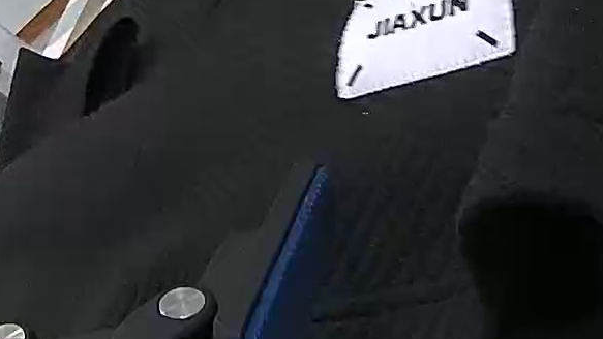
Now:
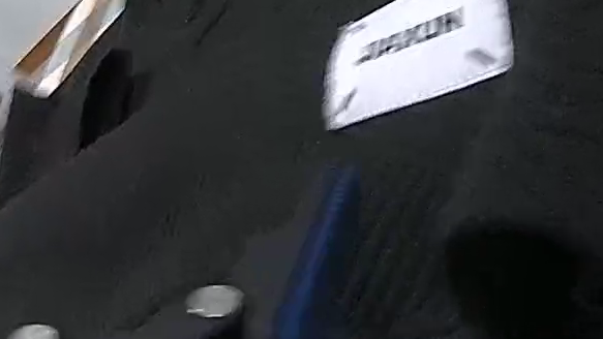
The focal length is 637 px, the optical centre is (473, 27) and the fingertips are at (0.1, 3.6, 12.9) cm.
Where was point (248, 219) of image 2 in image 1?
[247, 199]
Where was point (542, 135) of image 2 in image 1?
[553, 117]
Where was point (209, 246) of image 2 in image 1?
[210, 221]
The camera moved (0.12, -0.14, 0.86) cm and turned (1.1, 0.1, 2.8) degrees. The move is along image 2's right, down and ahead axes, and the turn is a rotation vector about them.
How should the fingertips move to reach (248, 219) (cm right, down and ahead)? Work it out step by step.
In image 1: (247, 199)
Lens distortion: too large to triangulate
Estimated depth ~ 18.7 cm
Right of the camera ~ -7.2 cm
Down from the camera ~ 6.1 cm
From the fingertips = (right, down, depth) - fingertips = (-7.2, 6.1, 18.7) - (0.1, 3.6, 12.9) = (-7.3, 2.5, 5.8) cm
If I closed now, would that point be between the fingertips? no
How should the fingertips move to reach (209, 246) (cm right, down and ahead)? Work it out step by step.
In image 1: (210, 221)
Lens distortion: too large to triangulate
Estimated depth ~ 19.0 cm
Right of the camera ~ -8.8 cm
Down from the camera ~ 7.3 cm
From the fingertips = (right, down, depth) - fingertips = (-8.8, 7.3, 19.0) - (0.1, 3.6, 12.9) = (-8.9, 3.7, 6.1) cm
If I closed now, would that point be between the fingertips? no
